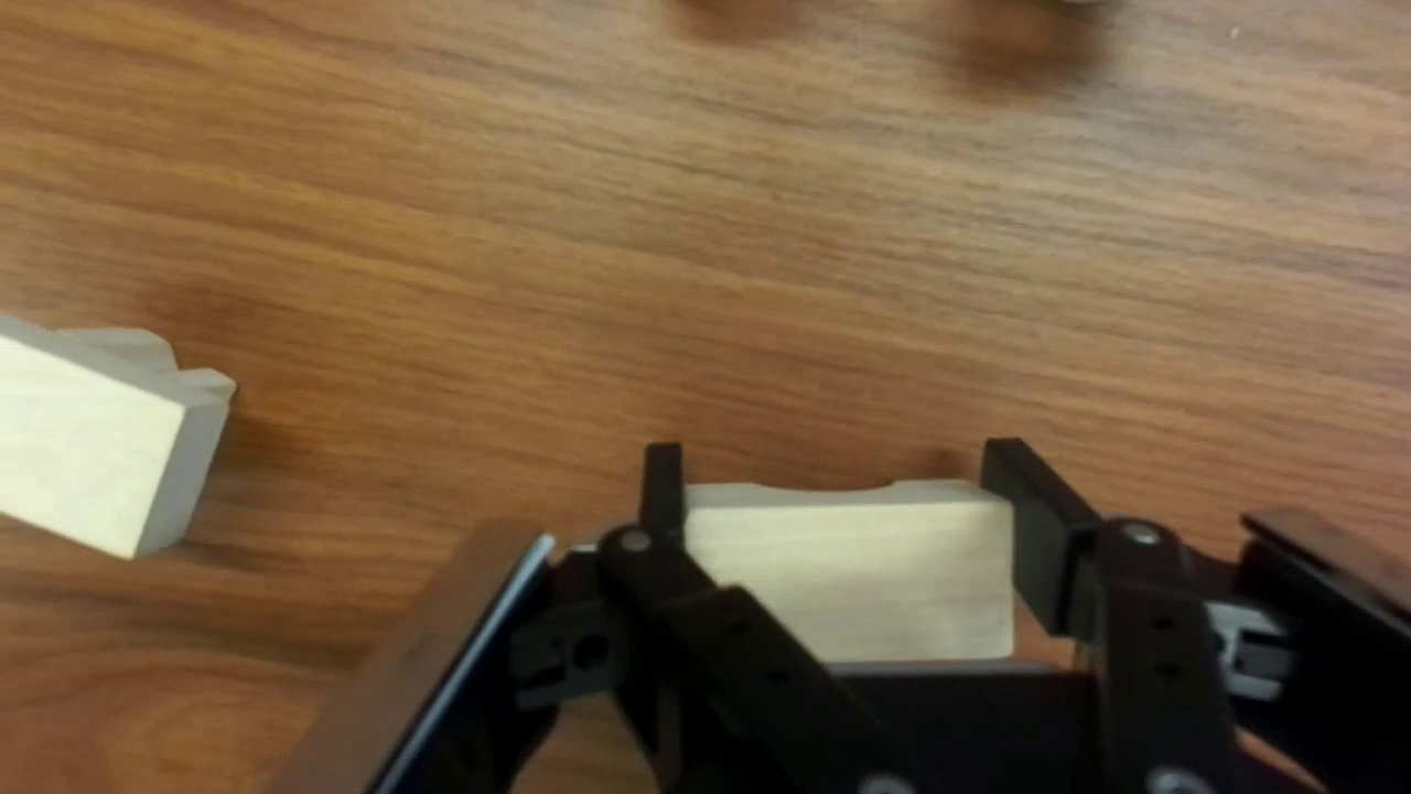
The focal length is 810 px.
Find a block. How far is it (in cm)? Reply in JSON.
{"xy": [110, 417], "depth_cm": 15.5}
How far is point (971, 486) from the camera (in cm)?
16.6
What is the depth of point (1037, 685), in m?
0.093
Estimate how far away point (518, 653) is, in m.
0.107
